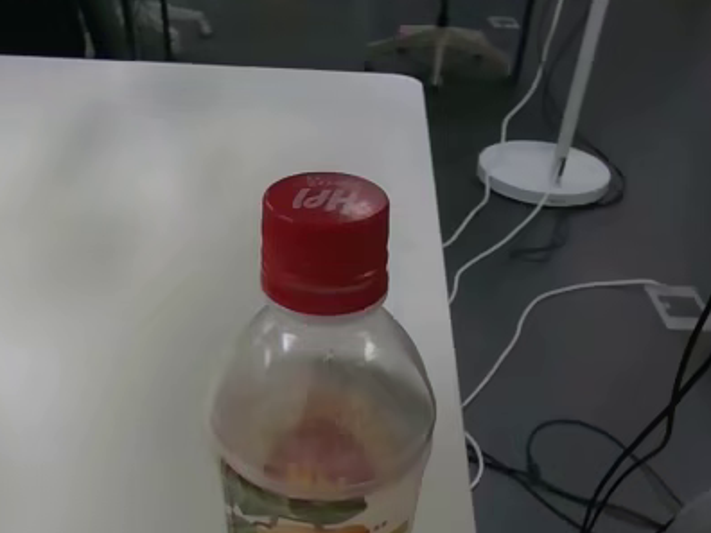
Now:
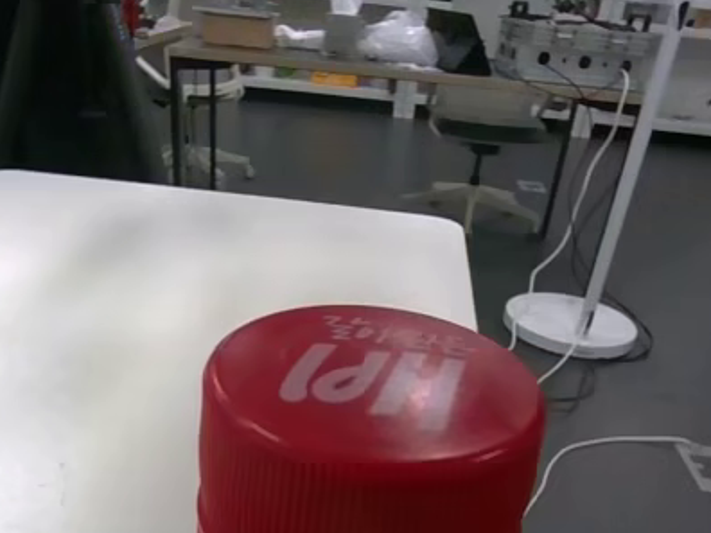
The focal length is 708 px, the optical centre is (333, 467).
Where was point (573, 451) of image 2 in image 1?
[547, 299]
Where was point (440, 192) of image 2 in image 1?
[407, 38]
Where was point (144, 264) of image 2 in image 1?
[130, 143]
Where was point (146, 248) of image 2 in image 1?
[128, 127]
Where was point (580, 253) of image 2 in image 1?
[552, 95]
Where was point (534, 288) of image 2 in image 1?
[506, 136]
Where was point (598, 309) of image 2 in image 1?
[570, 154]
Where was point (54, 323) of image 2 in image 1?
[63, 205]
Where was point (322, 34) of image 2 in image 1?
out of view
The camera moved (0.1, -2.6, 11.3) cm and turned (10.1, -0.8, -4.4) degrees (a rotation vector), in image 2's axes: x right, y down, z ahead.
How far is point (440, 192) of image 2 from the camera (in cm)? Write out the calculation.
Match in image 1: (407, 38)
Lens distortion: small
Without the rotation = (407, 38) rotated by (-10.1, 0.8, 4.4) degrees = (436, 199)
Parallax in y = 199 − 192 = 7 px, too small to triangulate
Depth by eye ≈ 356.6 cm
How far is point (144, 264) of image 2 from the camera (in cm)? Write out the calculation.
Match in image 1: (130, 143)
Lens distortion: small
Without the rotation = (130, 143) rotated by (-10.1, 0.8, 4.4) degrees = (172, 272)
Parallax in x = 172 − 144 = 28 px
Pixels from centre = 172 − 333 = -161 px
Depth = (focal length × move right − pixels from centre × move ahead) / parallax = (708 × 0.1 − (-161) × 11.3) / 28 = (70.8 − (-1819.3)) / 28 = 1890.1 / 28 = 67.5 cm
